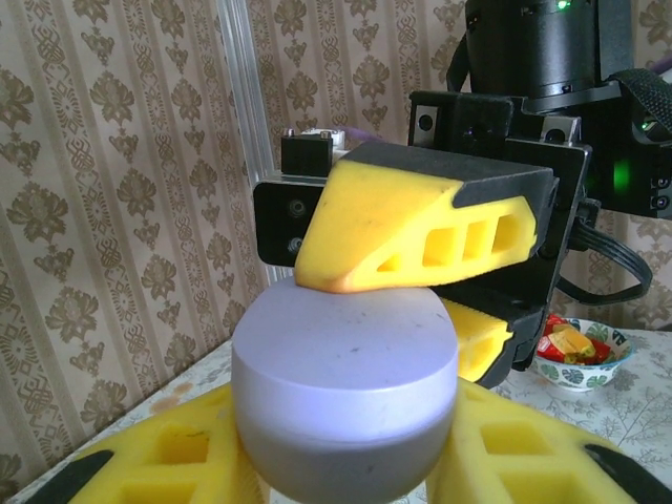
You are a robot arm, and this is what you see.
In this photo, the way the patterned bowl located at (578, 378) must go, left or right, to reach the round lid is left.
In terms of distance from the viewer, the patterned bowl located at (578, 378) is, compared with the round lid, farther.
